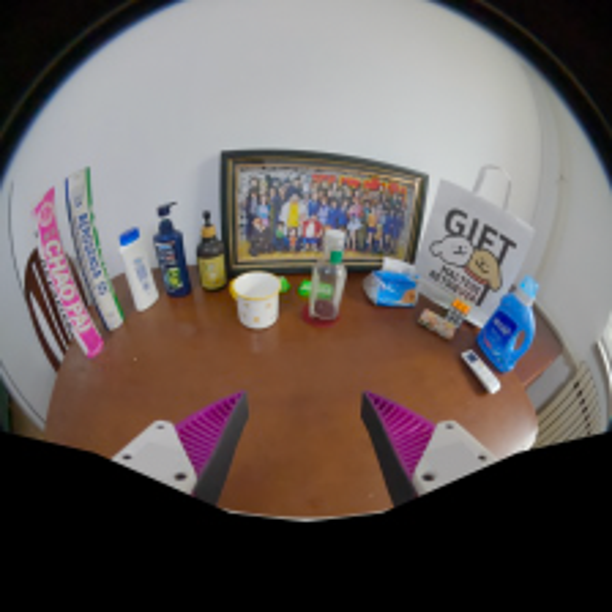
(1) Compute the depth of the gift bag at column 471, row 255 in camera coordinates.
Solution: Maybe 51.4 centimetres.
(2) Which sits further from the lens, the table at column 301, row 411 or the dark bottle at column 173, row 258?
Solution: The dark bottle is deeper.
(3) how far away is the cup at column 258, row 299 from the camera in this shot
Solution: About 44.0 centimetres from the camera.
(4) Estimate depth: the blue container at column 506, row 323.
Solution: Its depth is about 41.7 centimetres.
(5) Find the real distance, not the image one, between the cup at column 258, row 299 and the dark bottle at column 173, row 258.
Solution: 24.0 centimetres
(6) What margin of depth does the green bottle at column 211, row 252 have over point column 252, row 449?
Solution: By about 21.7 centimetres.
